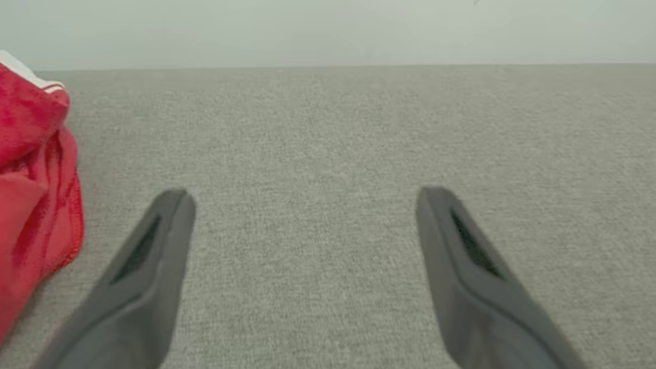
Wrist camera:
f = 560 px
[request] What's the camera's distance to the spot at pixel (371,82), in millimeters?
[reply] The depth of the spot at pixel (371,82) is 382 millimeters.
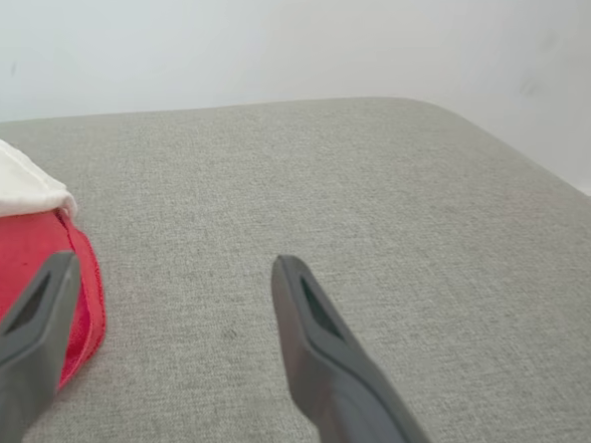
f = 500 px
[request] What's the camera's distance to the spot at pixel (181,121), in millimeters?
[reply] The depth of the spot at pixel (181,121) is 409 millimeters.
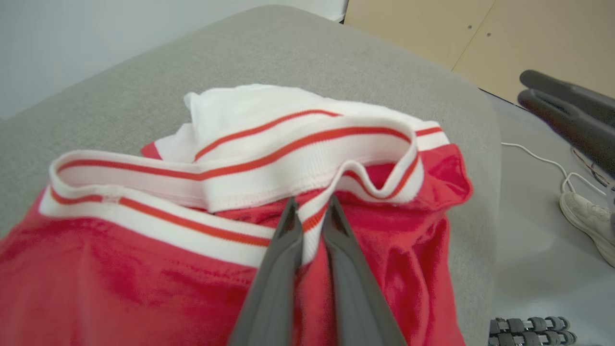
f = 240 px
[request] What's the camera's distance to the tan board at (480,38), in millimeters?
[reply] The depth of the tan board at (480,38) is 931 millimeters.
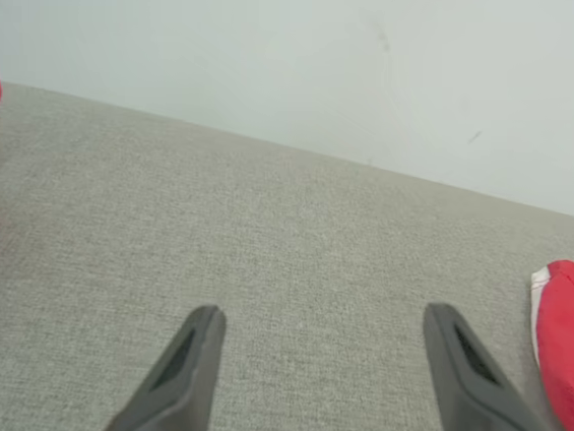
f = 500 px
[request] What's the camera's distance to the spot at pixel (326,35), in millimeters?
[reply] The depth of the spot at pixel (326,35) is 575 millimeters.
